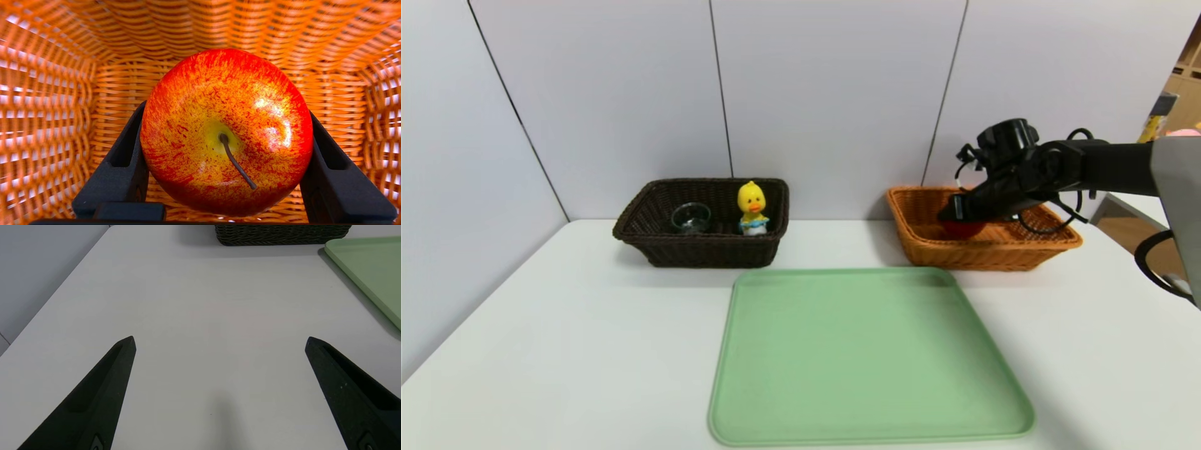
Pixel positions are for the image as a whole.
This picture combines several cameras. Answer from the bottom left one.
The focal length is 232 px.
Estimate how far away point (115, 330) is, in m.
0.275
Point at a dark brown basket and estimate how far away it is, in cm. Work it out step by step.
Position in the image: (282, 231)
Opposite edges: (215, 232), (347, 232)
Size in the image = 347 - 215 = 132 px
True size ≈ 23.8 cm
Distance = focal length * true size / size in the image = 232 * 23.8 / 132 = 41.8 cm
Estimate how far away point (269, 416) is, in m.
0.190
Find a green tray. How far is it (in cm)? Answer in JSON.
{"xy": [386, 272], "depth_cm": 34.1}
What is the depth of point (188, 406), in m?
0.199
